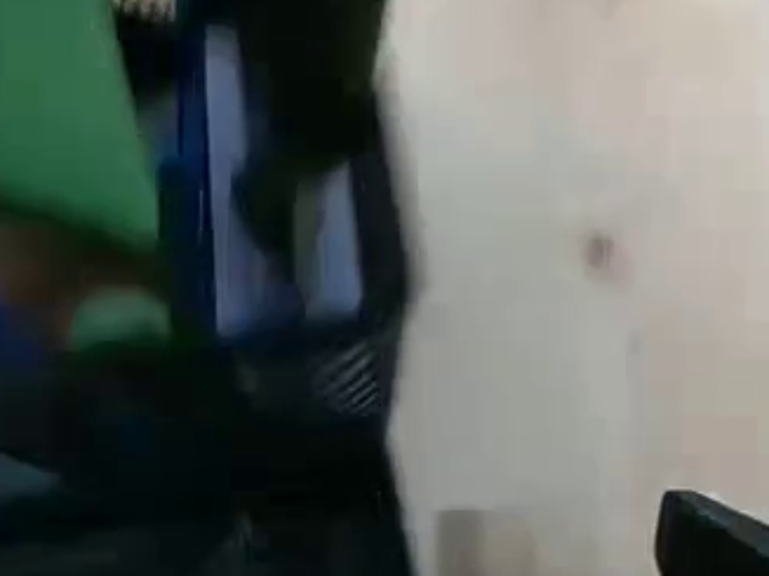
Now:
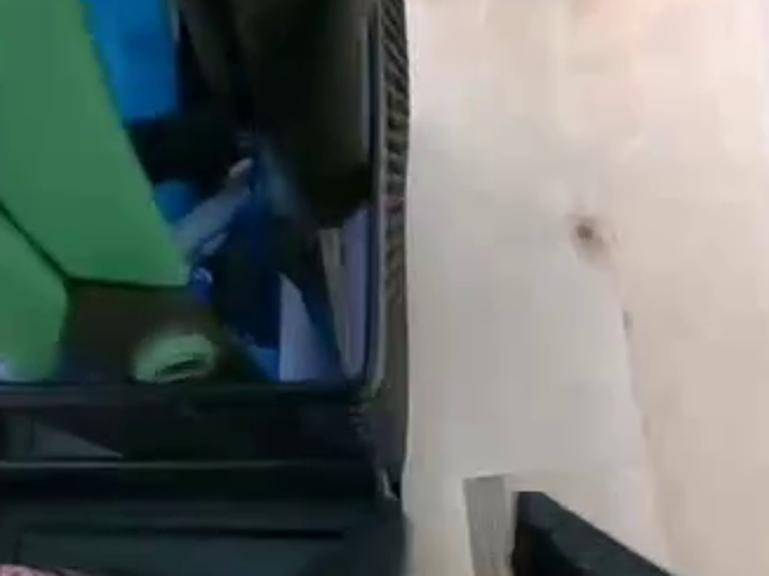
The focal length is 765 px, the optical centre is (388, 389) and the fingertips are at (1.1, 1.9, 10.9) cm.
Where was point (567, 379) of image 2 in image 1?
[563, 406]
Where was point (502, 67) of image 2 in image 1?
[524, 59]
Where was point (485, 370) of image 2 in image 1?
[474, 389]
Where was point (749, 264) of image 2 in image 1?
out of view
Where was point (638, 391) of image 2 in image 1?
[640, 418]
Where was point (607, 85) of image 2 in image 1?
[636, 93]
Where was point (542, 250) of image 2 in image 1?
[549, 266]
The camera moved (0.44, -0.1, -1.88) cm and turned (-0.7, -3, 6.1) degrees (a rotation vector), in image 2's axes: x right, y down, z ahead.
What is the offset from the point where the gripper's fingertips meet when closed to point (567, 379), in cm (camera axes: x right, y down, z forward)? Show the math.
In image 1: (563, 406)
Lens distortion: small
Without the rotation = (563, 406) rotated by (0.7, 3, -6.1) degrees = (606, 376)
Disparity in x = 606 − 567 = 39 px
Pixels from centre = 606 − 388 = 218 px
Depth = (focal length × move right − pixels from centre × move ahead) / disparity = (765 × 0.44 − 218 × (-1.88)) / 39 = (336.6 − (-409.84)) / 39 = 746.44 / 39 = 19.1 cm
Right of the camera = (x − centre x) × depth / focal length = (567 − 388) × 19.1 / 765 = 4.5 cm
Down from the camera = (y − centre y) × depth / focal length = (379 − 389) × 19.1 / 765 = -0.2 cm
Offset = (right, down, depth) − fingertips = (4.5, -0.2, 19.1) − (1.1, 1.9, 10.9) = (3.4, -2.1, 8.2) cm
Is that point where the fingertips would close? no
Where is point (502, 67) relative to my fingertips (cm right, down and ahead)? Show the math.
In image 1: (524, 59)
Lens distortion: small
Without the rotation = (524, 59) rotated by (0.7, 3, -6.1) degrees = (529, 30)
Disparity in y = 30 − 67 = -37 px
Pixels from centre = 30 − 389 = -359 px
Depth = (focal length × move down − pixels from centre × move ahead) / disparity = (765 × (-0.1) − (-359) × (-1.88)) / (-37) = (-76.5 − 674.92) / (-37) = -751.42 / (-37) = 20.3 cm
Right of the camera = (x − centre x) × depth / focal length = (502 − 388) × 20.3 / 765 = 3.0 cm
Down from the camera = (y − centre y) × depth / focal length = (67 − 389) × 20.3 / 765 = -8.5 cm
Offset = (right, down, depth) − fingertips = (3.0, -8.5, 20.3) − (1.1, 1.9, 10.9) = (1.9, -10.4, 9.4) cm
Is that point where the fingertips would close? no
